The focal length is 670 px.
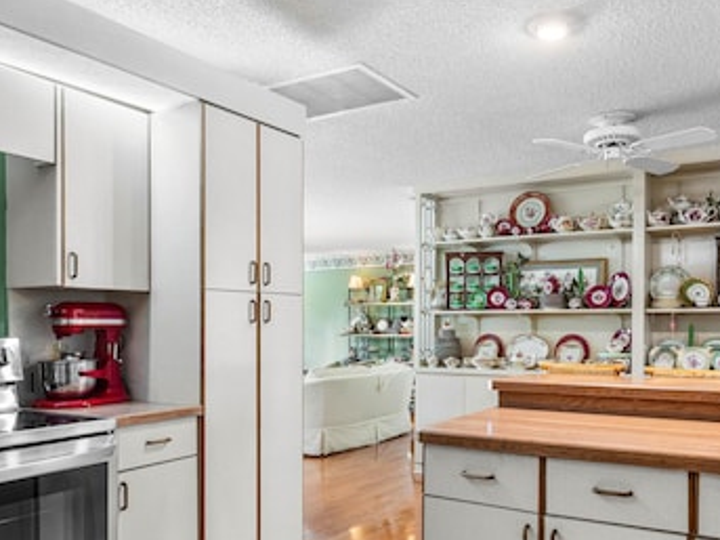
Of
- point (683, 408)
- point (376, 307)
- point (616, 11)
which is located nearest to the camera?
point (683, 408)

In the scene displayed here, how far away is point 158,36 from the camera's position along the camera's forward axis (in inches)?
114

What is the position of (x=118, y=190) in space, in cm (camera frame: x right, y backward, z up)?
(-93, -276, 30)

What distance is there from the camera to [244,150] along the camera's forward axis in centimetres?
292

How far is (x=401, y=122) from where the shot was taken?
154 inches

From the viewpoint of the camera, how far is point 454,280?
543 centimetres

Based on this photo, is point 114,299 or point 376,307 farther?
point 376,307

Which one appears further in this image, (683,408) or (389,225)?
(389,225)

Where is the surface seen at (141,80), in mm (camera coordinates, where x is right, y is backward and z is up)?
(-772, -2574, 665)

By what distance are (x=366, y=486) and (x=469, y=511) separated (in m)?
3.18

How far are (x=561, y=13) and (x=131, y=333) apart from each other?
83.3 inches

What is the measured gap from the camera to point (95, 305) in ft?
8.95

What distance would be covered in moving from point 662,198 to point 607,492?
3.65 m

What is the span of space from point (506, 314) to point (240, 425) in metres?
2.94

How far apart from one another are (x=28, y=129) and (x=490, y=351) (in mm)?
3738

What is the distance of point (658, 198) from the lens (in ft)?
15.5

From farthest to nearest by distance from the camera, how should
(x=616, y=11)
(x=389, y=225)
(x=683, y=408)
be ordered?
(x=389, y=225)
(x=616, y=11)
(x=683, y=408)

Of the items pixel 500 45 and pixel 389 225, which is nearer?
pixel 500 45

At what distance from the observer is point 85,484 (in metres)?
2.18

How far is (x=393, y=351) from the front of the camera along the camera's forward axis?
34.5 ft

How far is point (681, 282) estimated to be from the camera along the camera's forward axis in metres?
4.49

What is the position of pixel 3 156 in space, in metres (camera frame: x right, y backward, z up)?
(-1.34, -2.73, 0.41)

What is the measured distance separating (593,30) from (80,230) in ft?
6.91
